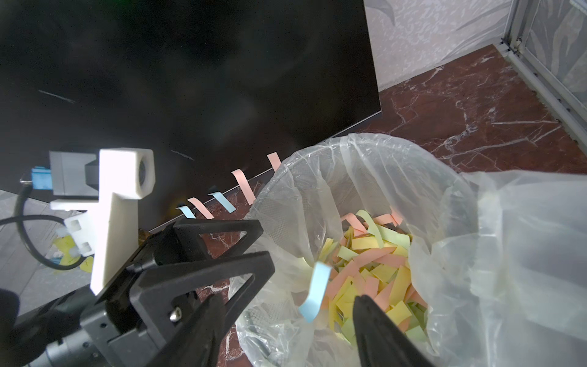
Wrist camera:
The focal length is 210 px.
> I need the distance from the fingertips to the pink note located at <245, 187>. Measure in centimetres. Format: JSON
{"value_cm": 34.2}
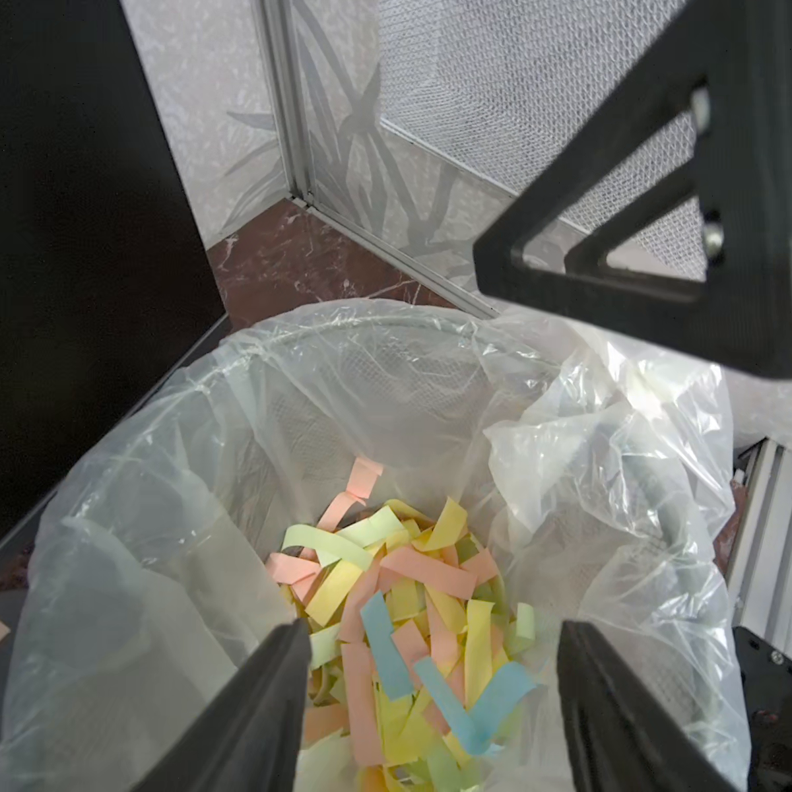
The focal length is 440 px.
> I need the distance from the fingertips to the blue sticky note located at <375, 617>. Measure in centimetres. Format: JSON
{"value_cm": 25.3}
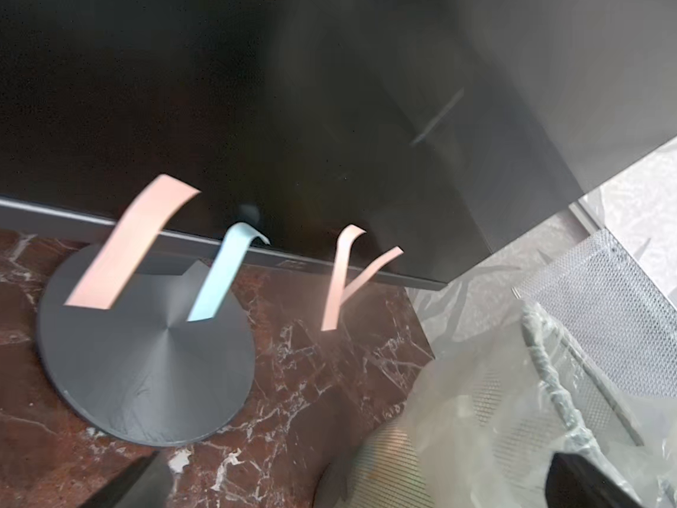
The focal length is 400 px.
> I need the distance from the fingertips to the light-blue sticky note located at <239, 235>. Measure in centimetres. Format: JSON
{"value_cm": 16.0}
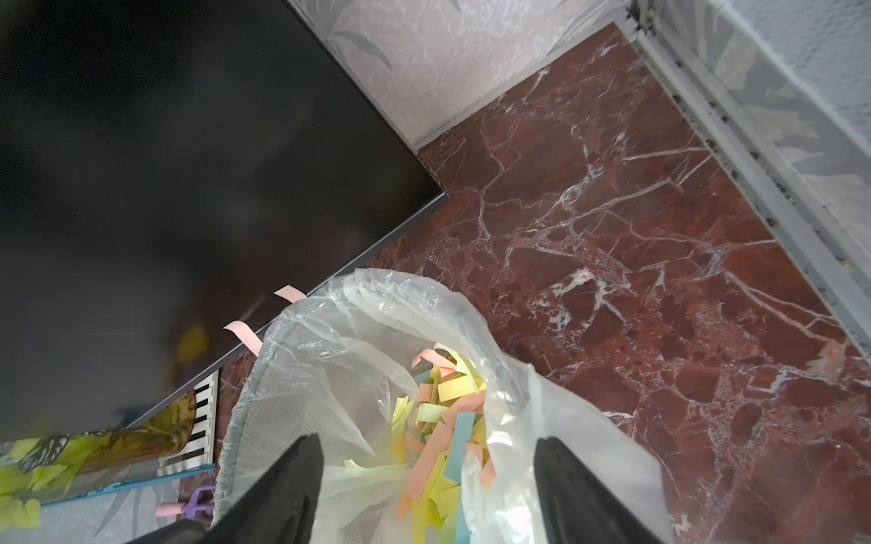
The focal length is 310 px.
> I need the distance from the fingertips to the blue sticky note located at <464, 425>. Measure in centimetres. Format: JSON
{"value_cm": 26.8}
